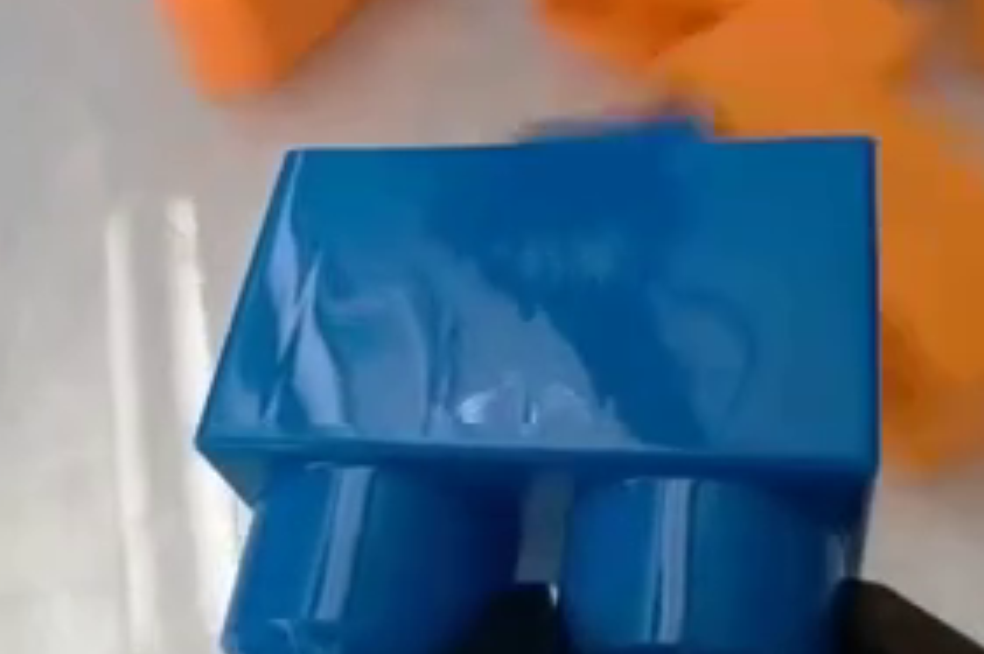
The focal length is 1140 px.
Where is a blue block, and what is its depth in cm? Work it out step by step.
Location: (544, 421)
Opposite edges: (201, 428), (876, 457)
Span in the image = √((876 − 201)² + (457 − 428)²) = 676 px
Actual span ≈ 6.2 cm
Distance from the camera = focal length × actual span / span in the image = 1140 × 6.2 / 676 = 10.5 cm
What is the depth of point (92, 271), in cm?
24.9
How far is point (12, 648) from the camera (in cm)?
20.2
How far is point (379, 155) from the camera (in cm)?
12.1
